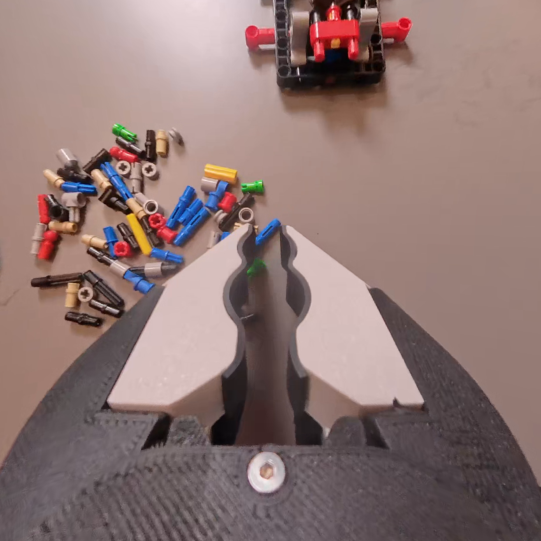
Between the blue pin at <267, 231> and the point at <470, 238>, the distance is 10.5 centimetres.
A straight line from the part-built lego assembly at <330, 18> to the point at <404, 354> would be 15.7 centimetres long.
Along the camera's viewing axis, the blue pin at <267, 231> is 16.0 centimetres out.
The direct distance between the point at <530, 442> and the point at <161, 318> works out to 18.2 centimetres.
